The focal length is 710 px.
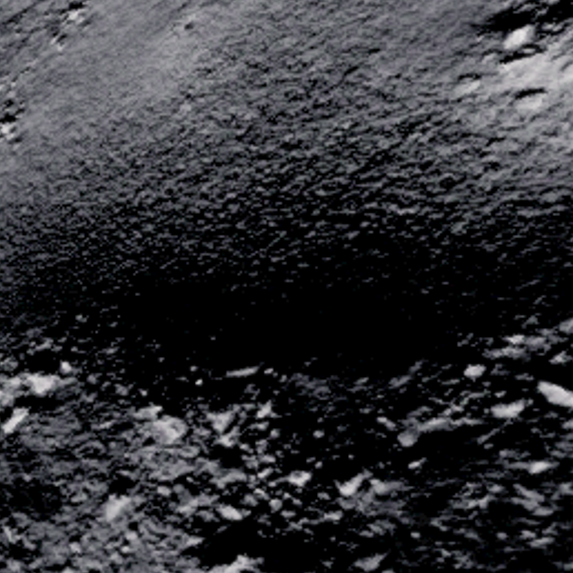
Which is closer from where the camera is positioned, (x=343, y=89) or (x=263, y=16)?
(x=343, y=89)

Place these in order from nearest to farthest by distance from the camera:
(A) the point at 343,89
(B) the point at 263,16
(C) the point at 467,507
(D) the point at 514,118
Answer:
1. (C) the point at 467,507
2. (D) the point at 514,118
3. (A) the point at 343,89
4. (B) the point at 263,16

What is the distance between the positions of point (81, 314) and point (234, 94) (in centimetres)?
52

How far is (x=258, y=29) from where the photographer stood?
1.45 m

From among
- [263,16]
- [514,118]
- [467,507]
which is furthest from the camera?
[263,16]

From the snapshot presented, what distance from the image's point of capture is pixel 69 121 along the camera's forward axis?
5.49ft

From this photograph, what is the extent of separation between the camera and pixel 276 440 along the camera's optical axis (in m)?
1.01

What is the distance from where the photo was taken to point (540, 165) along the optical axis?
100cm

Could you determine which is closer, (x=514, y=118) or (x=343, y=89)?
(x=514, y=118)

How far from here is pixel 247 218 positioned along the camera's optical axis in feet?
4.04

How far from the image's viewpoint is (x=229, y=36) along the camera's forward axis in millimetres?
1492

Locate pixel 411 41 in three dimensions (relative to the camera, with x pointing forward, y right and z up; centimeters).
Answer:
(122, 20, 41)

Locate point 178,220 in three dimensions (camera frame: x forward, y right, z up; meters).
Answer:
(1.32, -0.21, 0.12)

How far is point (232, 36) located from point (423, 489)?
3.33ft

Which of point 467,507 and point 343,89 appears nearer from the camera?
point 467,507

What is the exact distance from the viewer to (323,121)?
124cm

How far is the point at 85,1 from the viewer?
191 centimetres

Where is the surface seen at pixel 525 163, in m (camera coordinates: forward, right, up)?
(1.02, 0.31, 0.17)

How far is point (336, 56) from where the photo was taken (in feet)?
4.27

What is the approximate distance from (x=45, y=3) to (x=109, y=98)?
0.64 metres

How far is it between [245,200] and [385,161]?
0.26m

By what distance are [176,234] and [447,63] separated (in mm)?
537

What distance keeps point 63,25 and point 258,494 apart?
1491 mm
